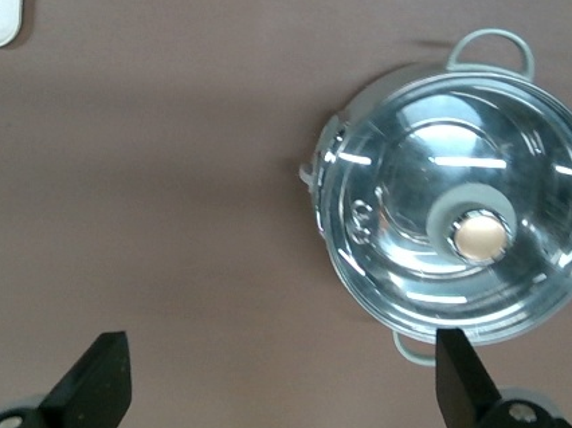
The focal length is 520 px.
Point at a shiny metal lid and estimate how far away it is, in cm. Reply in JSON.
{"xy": [462, 191], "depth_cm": 40.5}
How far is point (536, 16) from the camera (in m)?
0.534
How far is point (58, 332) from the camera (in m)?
0.619
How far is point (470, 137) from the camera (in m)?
0.517
